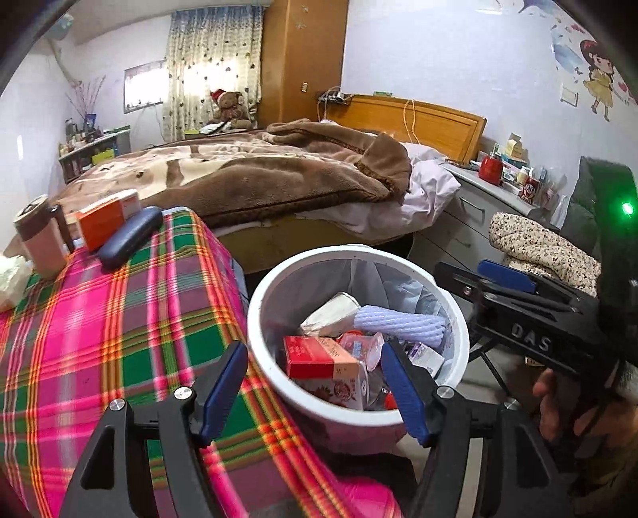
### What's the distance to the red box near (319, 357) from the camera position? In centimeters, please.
20.4cm from the camera.

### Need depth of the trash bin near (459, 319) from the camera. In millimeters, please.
I'd estimate 245mm.

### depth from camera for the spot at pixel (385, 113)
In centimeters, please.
It's about 125.9cm away.

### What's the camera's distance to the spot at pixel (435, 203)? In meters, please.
I'd say 0.672m.

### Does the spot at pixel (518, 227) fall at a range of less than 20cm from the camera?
no

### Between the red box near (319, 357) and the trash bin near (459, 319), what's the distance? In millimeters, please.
It's about 167mm.

